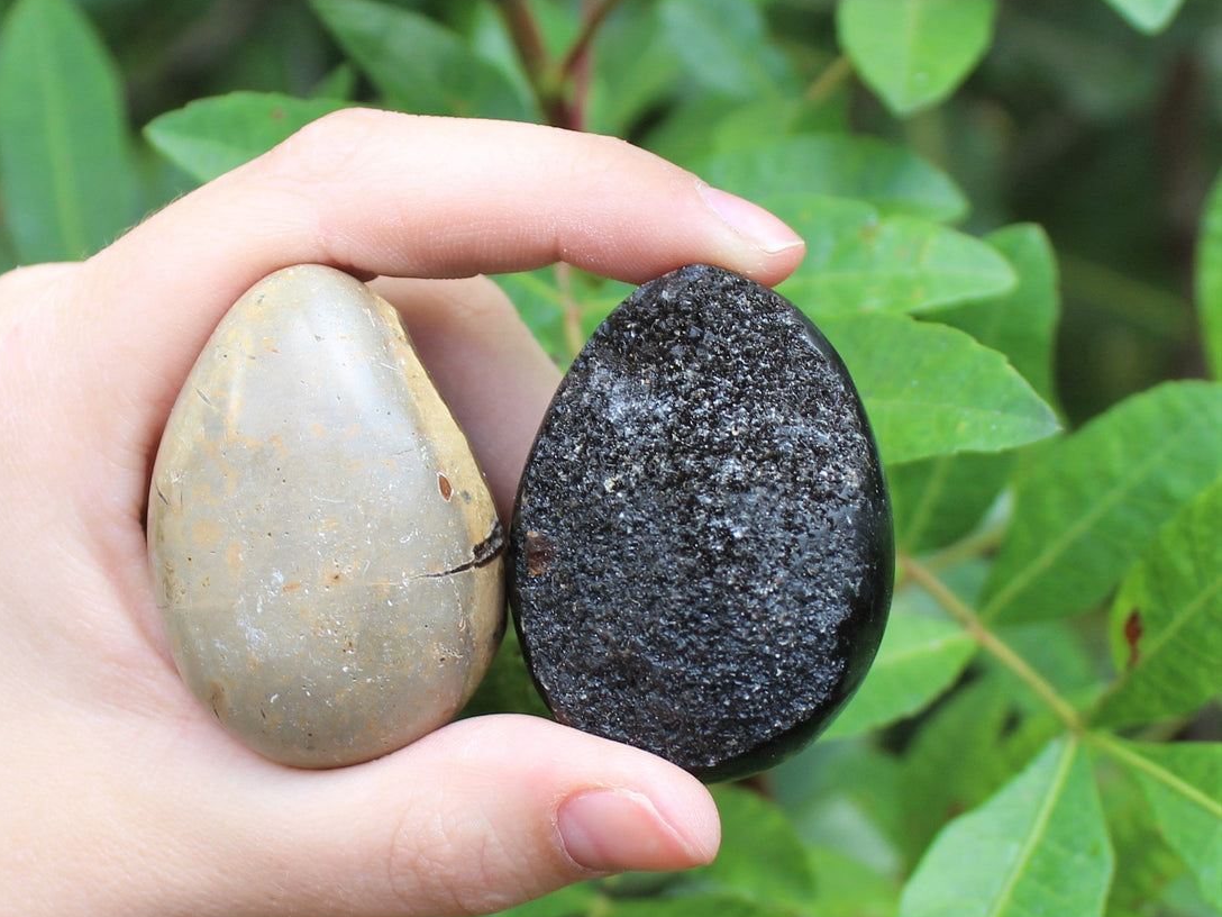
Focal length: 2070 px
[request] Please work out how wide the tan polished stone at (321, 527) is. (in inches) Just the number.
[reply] 1.4
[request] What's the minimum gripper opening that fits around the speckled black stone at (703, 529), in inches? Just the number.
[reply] 1.5
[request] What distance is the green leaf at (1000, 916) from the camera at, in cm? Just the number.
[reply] 21.8
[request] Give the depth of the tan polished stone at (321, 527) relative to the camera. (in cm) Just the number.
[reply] 21.0
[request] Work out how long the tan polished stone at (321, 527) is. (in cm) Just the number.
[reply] 5.1
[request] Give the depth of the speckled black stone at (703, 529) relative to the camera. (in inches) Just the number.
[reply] 8.3
